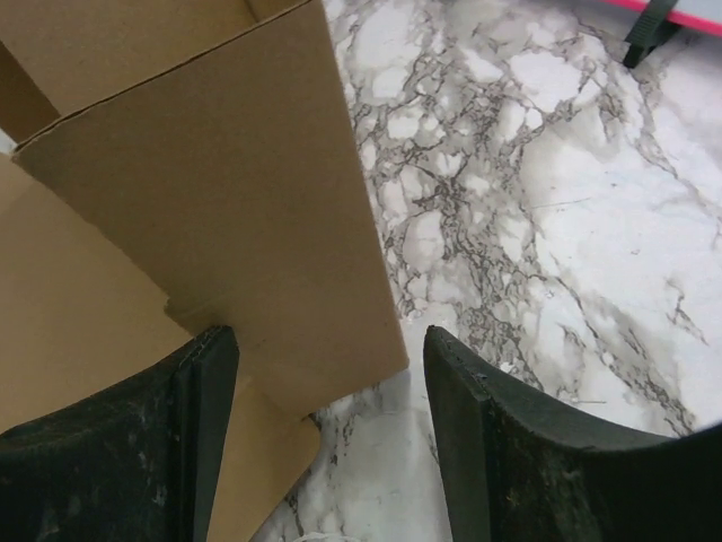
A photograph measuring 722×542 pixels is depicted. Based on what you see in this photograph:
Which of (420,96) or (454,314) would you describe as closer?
(454,314)

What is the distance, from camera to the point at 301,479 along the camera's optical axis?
0.225 meters

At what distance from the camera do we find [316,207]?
0.133 m

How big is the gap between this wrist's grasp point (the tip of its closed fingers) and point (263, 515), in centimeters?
11.1

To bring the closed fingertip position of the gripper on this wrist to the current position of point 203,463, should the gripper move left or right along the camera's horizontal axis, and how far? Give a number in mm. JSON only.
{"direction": "left", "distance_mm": 27}

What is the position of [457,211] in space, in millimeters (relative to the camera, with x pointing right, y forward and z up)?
(55, 283, 34)

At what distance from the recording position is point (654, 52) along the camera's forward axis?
0.318m

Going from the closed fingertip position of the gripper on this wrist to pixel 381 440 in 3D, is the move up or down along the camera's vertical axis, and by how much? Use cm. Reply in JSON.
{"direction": "down", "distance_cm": 5.9}

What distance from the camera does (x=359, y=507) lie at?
215 mm

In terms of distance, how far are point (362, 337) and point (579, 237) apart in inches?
5.54

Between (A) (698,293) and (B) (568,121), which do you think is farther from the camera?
(B) (568,121)

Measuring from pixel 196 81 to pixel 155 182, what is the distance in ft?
0.089

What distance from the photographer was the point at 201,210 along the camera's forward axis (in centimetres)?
12.2

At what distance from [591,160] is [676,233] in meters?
0.061

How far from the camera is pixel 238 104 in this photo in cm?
10.3

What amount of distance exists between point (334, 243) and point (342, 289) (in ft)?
0.078

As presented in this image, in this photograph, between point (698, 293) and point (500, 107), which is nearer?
point (698, 293)

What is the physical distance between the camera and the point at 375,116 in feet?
1.092

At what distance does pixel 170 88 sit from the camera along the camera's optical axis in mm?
96

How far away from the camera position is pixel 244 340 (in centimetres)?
17.2

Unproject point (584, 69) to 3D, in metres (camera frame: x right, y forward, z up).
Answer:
(0.145, 0.321, 0.131)

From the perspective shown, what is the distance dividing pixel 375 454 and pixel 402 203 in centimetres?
14.3

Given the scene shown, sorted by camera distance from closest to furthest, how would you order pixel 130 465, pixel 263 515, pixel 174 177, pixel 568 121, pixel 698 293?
pixel 130 465
pixel 174 177
pixel 263 515
pixel 698 293
pixel 568 121

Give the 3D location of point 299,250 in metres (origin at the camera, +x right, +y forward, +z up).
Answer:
(-0.018, 0.144, 0.006)

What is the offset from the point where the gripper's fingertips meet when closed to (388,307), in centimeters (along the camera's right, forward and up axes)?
(2.0, 3.4, 0.6)

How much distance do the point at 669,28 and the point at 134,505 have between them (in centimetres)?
37.8

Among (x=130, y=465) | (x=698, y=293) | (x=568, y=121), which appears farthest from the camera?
(x=568, y=121)
